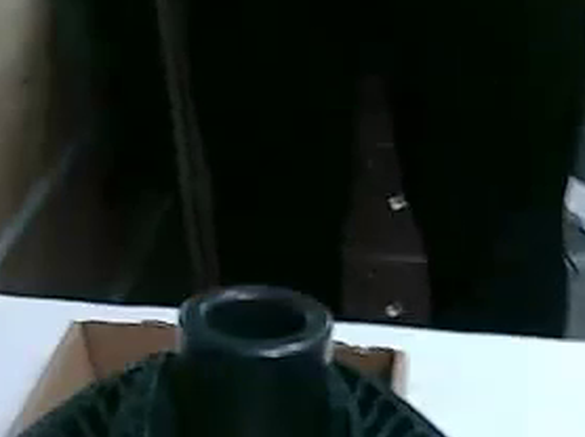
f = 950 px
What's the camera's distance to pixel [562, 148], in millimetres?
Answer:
It's about 881 mm away.
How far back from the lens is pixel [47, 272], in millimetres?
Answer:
1531 mm.
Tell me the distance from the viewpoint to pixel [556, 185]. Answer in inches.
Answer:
Somewhere near 35.7 in.
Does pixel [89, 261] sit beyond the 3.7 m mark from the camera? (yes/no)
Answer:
no
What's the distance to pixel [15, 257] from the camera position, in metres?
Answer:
About 1.443 m.
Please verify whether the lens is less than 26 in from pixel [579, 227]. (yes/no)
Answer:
no
